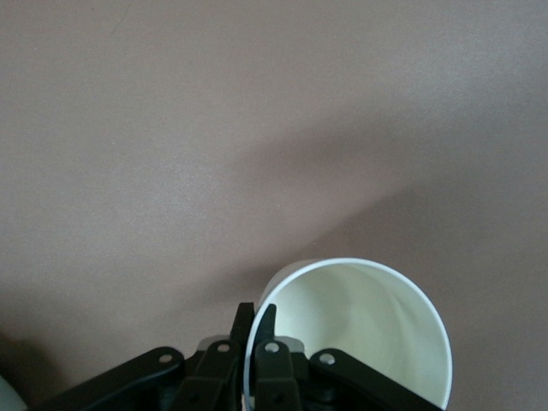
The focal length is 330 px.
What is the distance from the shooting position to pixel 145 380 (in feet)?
0.335

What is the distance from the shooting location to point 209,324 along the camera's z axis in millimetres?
238

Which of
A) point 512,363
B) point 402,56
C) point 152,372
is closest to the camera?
point 152,372

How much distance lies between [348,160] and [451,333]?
0.481ft

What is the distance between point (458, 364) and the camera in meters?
0.241

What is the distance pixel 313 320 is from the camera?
208mm

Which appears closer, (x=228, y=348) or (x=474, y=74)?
(x=228, y=348)

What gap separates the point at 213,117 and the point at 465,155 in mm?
174

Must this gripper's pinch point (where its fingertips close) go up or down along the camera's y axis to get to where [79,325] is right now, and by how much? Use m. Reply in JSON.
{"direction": "down", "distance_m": 0.022}

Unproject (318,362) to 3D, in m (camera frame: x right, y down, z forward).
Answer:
(0.014, 0.052, 0.111)

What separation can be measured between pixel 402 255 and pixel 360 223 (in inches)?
1.50

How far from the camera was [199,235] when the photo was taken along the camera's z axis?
0.231m

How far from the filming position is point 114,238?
0.232 meters

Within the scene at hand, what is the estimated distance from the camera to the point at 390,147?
0.226m

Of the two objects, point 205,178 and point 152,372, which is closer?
point 152,372

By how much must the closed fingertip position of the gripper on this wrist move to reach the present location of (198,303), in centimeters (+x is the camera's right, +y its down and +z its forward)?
(-4.6, 0.5, 7.2)

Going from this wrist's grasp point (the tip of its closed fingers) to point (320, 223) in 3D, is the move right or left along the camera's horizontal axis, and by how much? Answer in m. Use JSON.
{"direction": "right", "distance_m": 0.041}

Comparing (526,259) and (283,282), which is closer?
(283,282)

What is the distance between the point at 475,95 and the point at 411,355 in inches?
6.87

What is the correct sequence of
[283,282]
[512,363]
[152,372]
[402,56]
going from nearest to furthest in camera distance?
[152,372] → [283,282] → [402,56] → [512,363]

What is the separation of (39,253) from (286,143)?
19.0cm

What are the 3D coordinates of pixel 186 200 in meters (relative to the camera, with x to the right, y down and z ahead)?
(-0.062, -0.006, 0.229)

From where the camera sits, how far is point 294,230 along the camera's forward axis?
0.231 m

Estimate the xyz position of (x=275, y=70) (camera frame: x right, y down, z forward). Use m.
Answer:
(-0.001, -0.092, 0.221)

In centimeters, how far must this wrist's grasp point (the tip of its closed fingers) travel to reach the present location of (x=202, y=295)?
8.3

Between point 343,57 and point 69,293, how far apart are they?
252mm

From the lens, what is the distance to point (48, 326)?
0.238 meters
